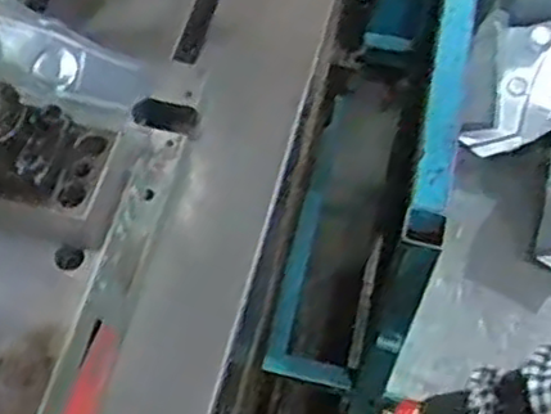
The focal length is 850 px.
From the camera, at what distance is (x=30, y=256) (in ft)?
1.838

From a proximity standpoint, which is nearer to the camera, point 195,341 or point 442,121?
point 195,341

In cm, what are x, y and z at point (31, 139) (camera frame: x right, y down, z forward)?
(-15.0, -4.1, 51.9)

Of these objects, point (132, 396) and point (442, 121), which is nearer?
point (132, 396)

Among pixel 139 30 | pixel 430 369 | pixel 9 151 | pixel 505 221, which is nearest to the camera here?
pixel 9 151

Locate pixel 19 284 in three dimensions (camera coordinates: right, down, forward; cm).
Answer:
(-16.7, 5.1, 55.2)

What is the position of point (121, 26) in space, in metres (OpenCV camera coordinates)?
(-0.165, -0.193, 0.907)

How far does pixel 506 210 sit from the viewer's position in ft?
4.150

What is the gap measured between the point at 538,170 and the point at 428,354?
13.70 inches

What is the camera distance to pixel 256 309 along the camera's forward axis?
3.600 ft

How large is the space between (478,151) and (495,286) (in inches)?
8.65

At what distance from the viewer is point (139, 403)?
652 mm

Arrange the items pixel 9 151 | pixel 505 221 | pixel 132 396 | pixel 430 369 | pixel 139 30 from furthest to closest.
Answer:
pixel 505 221
pixel 430 369
pixel 139 30
pixel 132 396
pixel 9 151

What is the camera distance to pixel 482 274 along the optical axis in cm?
120.8

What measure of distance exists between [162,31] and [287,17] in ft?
0.443

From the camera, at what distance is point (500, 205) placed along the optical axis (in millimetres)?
1268

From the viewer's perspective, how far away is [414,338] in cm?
116.4

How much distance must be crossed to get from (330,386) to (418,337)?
14.5 cm

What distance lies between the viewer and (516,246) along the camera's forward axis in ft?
4.071

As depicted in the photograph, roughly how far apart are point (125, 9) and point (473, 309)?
0.625m

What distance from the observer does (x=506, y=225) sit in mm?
1257

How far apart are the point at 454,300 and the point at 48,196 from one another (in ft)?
2.540

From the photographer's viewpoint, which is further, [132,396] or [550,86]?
[550,86]
